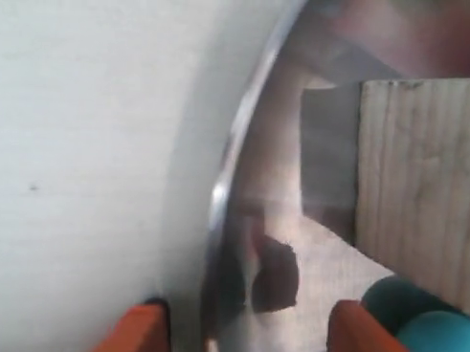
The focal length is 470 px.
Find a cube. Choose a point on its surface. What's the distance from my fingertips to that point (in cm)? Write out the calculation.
Where the fingertips would meet: at (253, 333), depth ≈ 12.0 cm
Cube: at (431, 191), depth ≈ 10.7 cm
Forward = object depth − fingertip depth = 10.7 − 12.0 = -1.3 cm
Right of the fingertips ≈ 4.0 cm
Down from the fingertips ≈ -3.6 cm
Straight-line distance = √(forward² + right² + down²) = √((-1.3)² + 4.0² + (-3.6)²) = 5.5 cm
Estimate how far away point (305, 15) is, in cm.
11.1
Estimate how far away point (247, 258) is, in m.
0.119
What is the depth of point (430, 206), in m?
0.107
